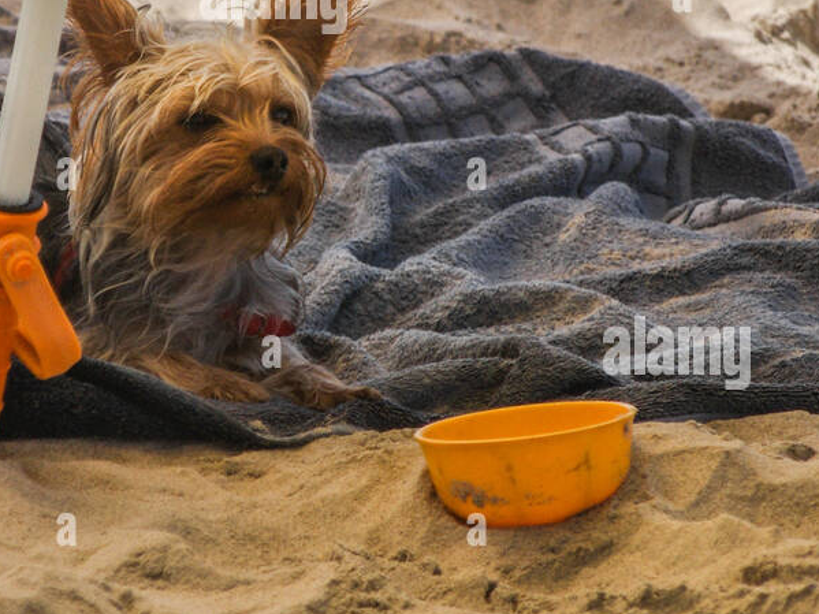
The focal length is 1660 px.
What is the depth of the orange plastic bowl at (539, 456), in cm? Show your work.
Endpoints: (416, 442), (635, 418)
Actual size: about 33.9 cm
Size in pixels = sqrt((635 - 416)^2 + (442 - 418)^2) = 220 px
Depth = focal length * actual size / size in pixels = 1660 * 33.9 / 220 = 255.8 cm
